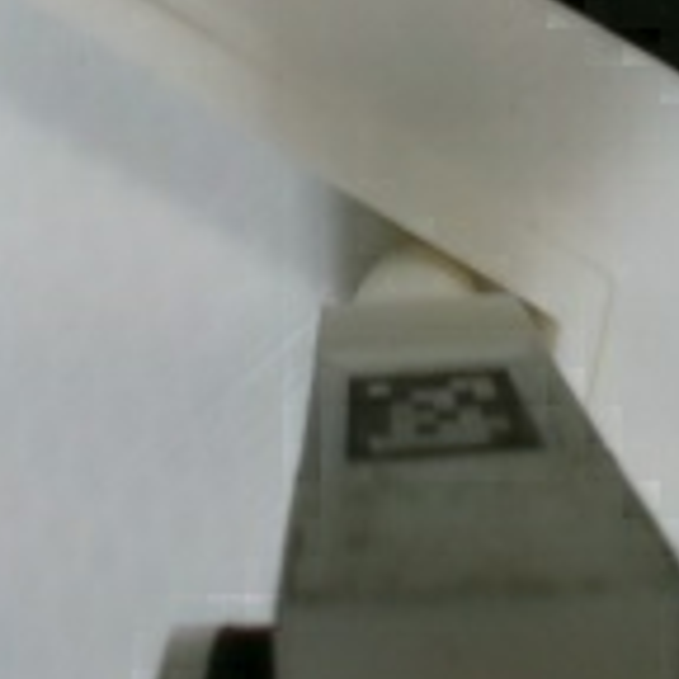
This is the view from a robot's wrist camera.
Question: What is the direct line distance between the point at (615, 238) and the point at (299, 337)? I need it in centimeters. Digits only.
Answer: 6.3

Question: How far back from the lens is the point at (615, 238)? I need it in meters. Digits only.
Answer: 0.115

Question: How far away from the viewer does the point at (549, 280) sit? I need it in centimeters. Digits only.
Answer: 11.7

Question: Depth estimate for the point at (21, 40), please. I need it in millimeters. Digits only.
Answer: 151

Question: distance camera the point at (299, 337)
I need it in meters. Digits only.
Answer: 0.149

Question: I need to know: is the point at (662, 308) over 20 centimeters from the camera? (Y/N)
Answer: N

